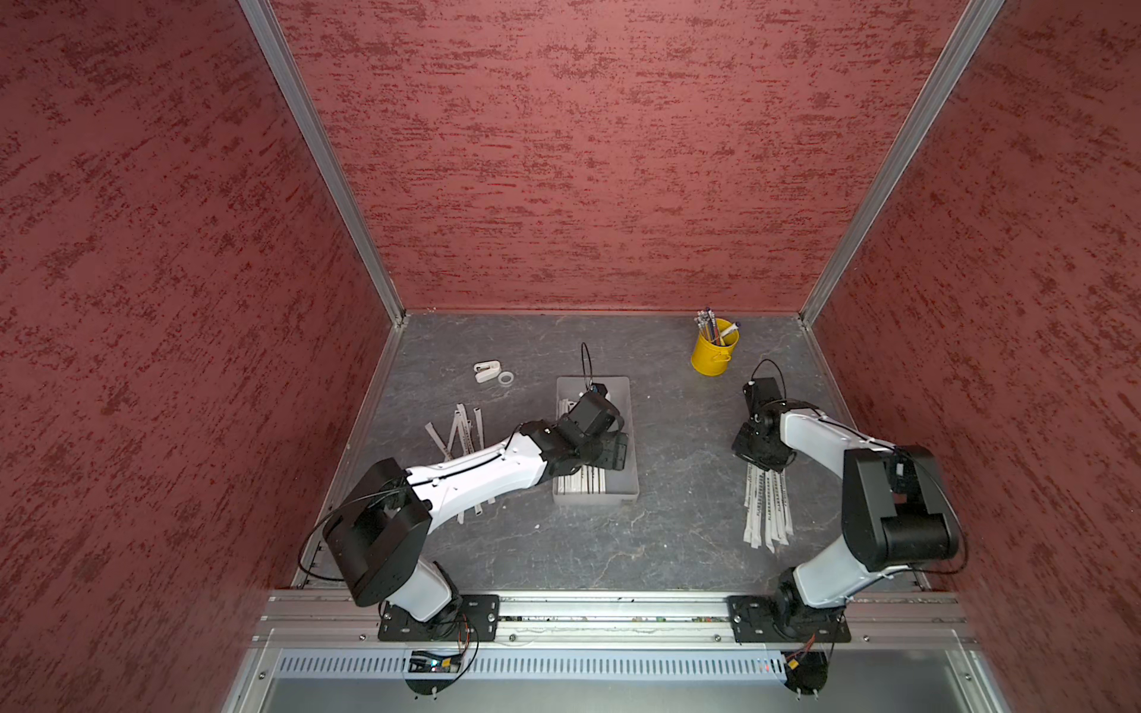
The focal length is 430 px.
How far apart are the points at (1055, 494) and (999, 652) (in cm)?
30.0
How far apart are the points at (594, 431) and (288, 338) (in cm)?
61.5
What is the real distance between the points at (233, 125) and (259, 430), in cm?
50.0
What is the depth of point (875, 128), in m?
0.876
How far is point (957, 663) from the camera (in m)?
0.729
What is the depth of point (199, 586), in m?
0.630
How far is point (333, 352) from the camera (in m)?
0.973
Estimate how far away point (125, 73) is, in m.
0.525
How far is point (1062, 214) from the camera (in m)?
0.608
